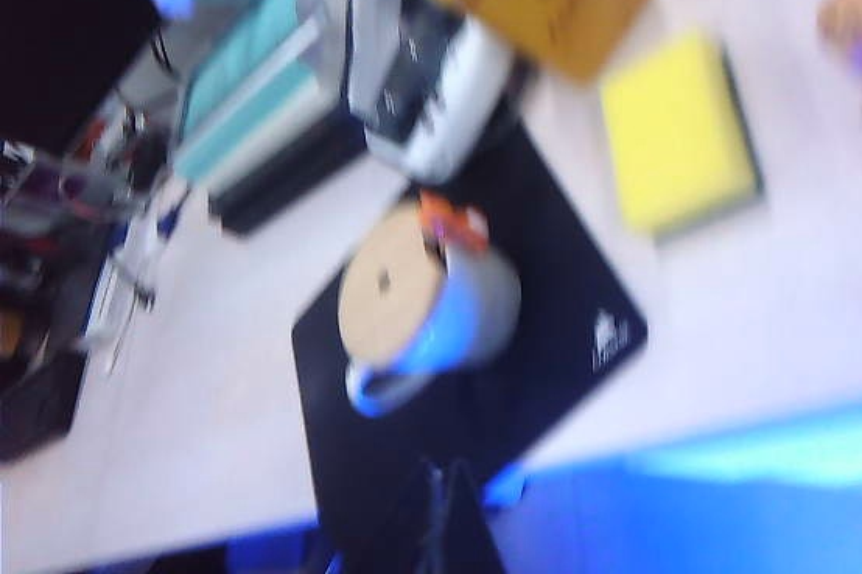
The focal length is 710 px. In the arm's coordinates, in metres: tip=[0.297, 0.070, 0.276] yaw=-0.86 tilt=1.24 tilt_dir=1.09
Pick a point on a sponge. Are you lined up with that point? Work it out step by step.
Sponge: pixel (682, 157)
Going straight down, the gripper lands: below the picture
Gap right in the picture ≈ -0.087 m
Gap up in the picture ≈ 0.187 m
Picture right, in the arm's axes = (cos(yaw), sin(yaw)) = (cos(-0.86), sin(-0.86)) = (0.652, -0.758)
Picture up, in the arm's axes = (-sin(yaw), cos(yaw)) = (0.758, 0.652)
Move = gap right × picture right + gap up × picture up = -0.087 × (0.652, -0.758) + 0.187 × (0.758, 0.652) = (0.085, 0.188) m
Target = tip + move = (0.297, 0.070) + (0.085, 0.188) = (0.382, 0.258) m
Distance to move = √(0.085² + 0.188²) = 0.206 m
Lined up (within 0.02 m)? 0.206 ≥ 0.02, so no
